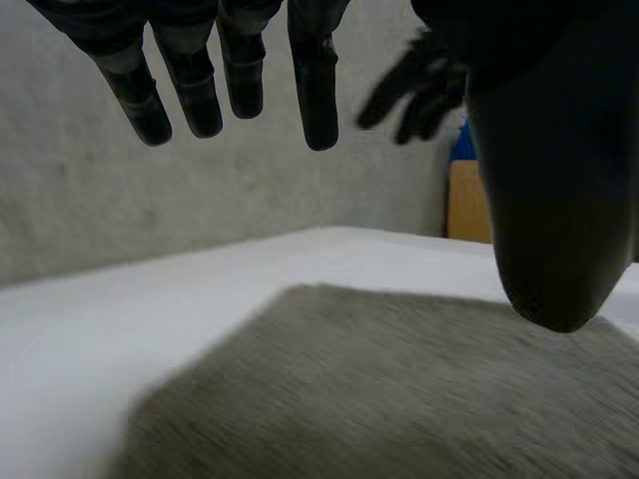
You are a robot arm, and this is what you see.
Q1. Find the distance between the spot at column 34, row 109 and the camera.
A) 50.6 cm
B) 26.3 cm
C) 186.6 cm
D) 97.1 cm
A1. A) 50.6 cm

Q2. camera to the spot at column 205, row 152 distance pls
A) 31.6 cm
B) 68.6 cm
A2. B) 68.6 cm

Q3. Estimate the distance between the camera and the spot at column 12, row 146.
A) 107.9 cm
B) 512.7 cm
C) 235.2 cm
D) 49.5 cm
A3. D) 49.5 cm

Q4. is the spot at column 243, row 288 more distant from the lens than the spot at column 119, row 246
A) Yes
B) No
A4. B) No

